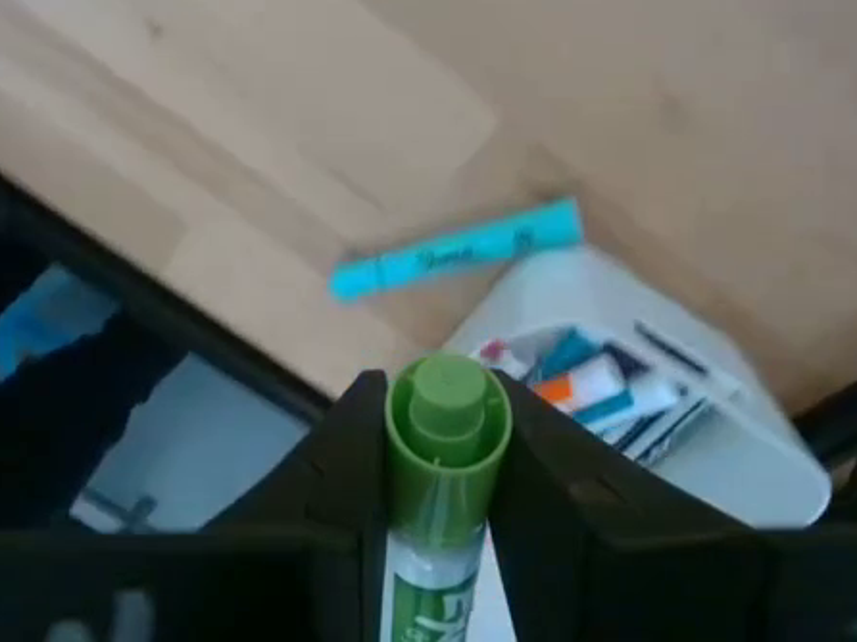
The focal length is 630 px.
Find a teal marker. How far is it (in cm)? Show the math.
Position in the image: (458, 254)
Opposite edges: (329, 281), (581, 218)
Size in pixels = sqrt((581 - 329)**2 + (281 - 218)**2) = 260 px
Actual size ~ 12.1 cm
Distance from the camera = focal length * actual size / size in pixels = 630 * 12.1 / 260 = 29.3 cm
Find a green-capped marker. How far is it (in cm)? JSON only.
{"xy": [444, 421], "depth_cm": 8.3}
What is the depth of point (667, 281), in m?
0.277
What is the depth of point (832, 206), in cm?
24.6
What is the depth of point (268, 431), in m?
0.376
